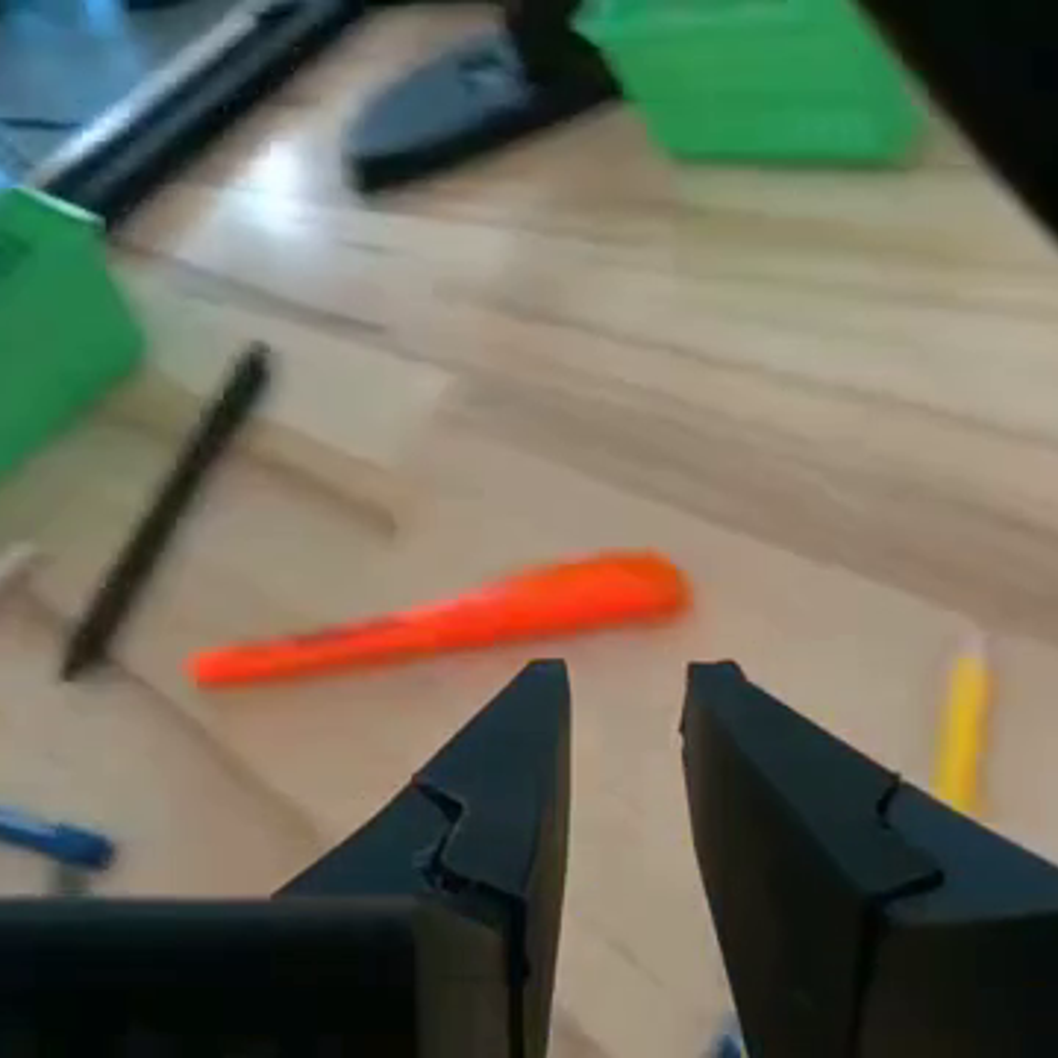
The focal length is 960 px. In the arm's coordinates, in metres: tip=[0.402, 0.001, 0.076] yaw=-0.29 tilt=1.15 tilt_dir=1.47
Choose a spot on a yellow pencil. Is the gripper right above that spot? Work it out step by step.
Yellow pencil: at (968, 686)
Spot straight below the gripper: (796, 948)
Error right in the picture ~ 0.041 m
Error up in the picture ~ 0.042 m
Picture right, in the arm's axes = (cos(yaw), sin(yaw)) = (cos(-0.29), sin(-0.29)) = (0.958, -0.286)
Picture up, in the arm's axes = (-sin(yaw), cos(yaw)) = (0.286, 0.958)
Move = error right * picture right + error up * picture up = 0.041 * (0.958, -0.286) + 0.042 * (0.286, 0.958) = (0.051, 0.029) m
New position = tip + move = (0.402, 0.001) + (0.051, 0.029) = (0.453, 0.030) m
Distance to move = sqrt(0.051**2 + 0.029**2) = 0.059 m
Lined up (within 0.02 m)? 0.059 >= 0.02, so no
